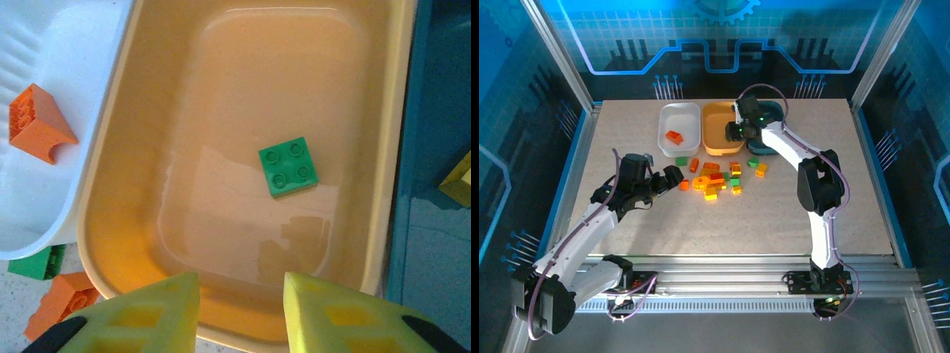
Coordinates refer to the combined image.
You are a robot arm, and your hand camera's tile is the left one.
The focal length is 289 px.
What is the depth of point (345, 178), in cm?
19.2
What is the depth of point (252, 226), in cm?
20.4
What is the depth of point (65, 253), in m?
0.24
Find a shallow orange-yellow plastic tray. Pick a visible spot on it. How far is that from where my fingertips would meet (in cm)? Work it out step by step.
Where the fingertips would meet: at (241, 286), depth ~ 9.3 cm
Shallow orange-yellow plastic tray: at (103, 191), depth ~ 17.9 cm
Ahead = object depth - fingertip depth = 17.9 - 9.3 = 8.6 cm
Right of the fingertips ~ -8.4 cm
Down from the fingertips ~ -2.7 cm
Total distance = sqrt(ahead**2 + right**2 + down**2) = sqrt(8.6**2 + (-8.4)**2 + (-2.7)**2) = 12.3 cm
